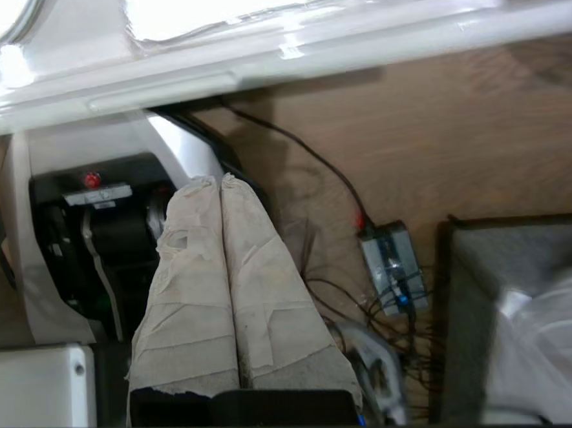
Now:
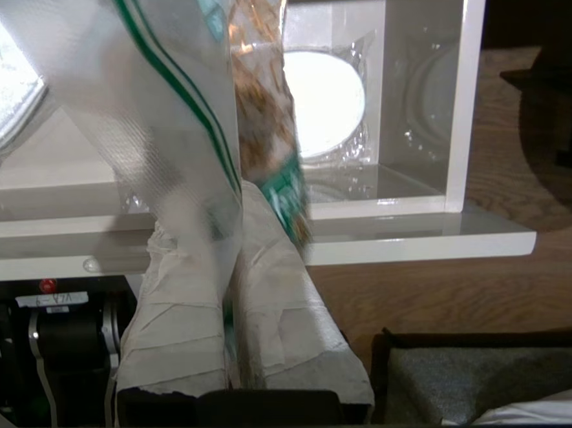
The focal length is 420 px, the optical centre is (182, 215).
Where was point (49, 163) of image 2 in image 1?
[68, 43]
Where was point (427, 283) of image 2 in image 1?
[500, 160]
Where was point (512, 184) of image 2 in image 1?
out of view
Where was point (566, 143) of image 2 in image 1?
out of view
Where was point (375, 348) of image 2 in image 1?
[439, 234]
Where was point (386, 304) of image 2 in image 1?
[451, 187]
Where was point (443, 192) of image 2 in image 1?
out of view
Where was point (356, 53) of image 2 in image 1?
out of view
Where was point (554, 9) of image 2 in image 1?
out of view
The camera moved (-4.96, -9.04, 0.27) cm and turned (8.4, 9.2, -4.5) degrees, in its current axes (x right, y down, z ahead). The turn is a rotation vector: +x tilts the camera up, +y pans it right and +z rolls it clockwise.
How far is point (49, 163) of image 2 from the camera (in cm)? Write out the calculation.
Match in image 1: (68, 43)
Lens distortion: small
Corrected for the turn = (68, 43) rotated by (-8.4, -9.2, 4.5) degrees = (11, 93)
Disparity in y = 93 − 163 = -70 px
Pixels from centre = 93 − 215 = -122 px
Depth = (focal length × move down − pixels from centre × move ahead) ÷ disparity = (420 × (-9.04) − (-122) × 0.27) ÷ (-70) = (-3796.8 − (-32.94)) ÷ (-70) = -3763.86 ÷ (-70) = 53.8 cm
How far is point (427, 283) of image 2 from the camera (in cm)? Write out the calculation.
Match in image 1: (500, 160)
Lens distortion: small
Corrected for the turn = (500, 160) rotated by (-8.4, -9.2, 4.5) degrees = (404, 244)
Disparity in y = 244 − 283 = -39 px
Pixels from centre = 244 − 215 = 29 px
Depth = (focal length × move down − pixels from centre × move ahead) ÷ disparity = (420 × (-9.04) − 29 × 0.27) ÷ (-39) = (-3796.8 − 7.83) ÷ (-39) = -3804.63 ÷ (-39) = 97.6 cm
